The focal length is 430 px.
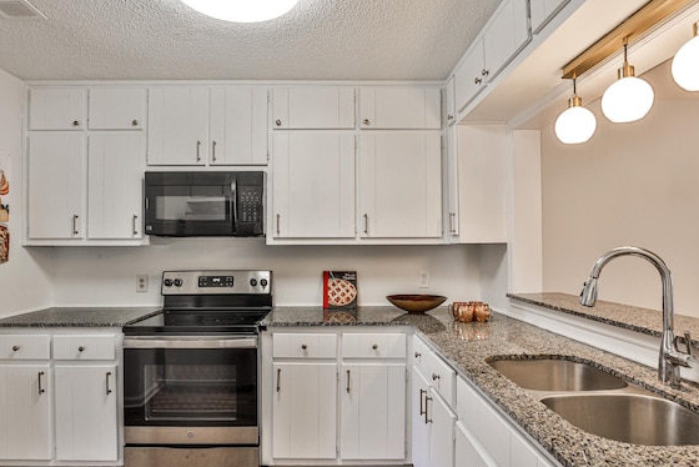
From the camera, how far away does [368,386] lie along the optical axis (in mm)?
2391

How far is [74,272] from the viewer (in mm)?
2921

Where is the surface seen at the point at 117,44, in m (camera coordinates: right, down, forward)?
(-1.19, -0.97, 2.21)

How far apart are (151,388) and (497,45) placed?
2420 millimetres

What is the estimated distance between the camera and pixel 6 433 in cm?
229

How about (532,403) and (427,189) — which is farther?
(427,189)

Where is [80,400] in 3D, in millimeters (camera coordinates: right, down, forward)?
(-1481, 917, 2308)

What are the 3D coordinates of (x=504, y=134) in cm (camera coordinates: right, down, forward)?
(94, -60, 266)

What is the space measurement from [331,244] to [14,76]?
7.17ft

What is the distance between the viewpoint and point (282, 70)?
2569mm

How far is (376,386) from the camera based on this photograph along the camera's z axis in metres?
2.39

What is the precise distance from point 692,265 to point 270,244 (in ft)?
9.32

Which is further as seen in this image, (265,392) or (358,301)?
(358,301)

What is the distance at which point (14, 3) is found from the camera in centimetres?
182

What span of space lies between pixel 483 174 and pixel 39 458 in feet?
9.86

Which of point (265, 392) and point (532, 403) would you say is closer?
point (532, 403)

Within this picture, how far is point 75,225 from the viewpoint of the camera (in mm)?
2648

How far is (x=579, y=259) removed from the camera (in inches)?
121

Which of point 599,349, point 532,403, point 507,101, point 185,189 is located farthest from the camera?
point 185,189

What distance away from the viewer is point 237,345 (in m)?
2.31

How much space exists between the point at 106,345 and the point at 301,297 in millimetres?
1209

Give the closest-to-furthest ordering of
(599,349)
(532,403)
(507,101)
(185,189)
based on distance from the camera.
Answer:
(532,403) < (599,349) < (507,101) < (185,189)

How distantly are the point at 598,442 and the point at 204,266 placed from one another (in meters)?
2.55
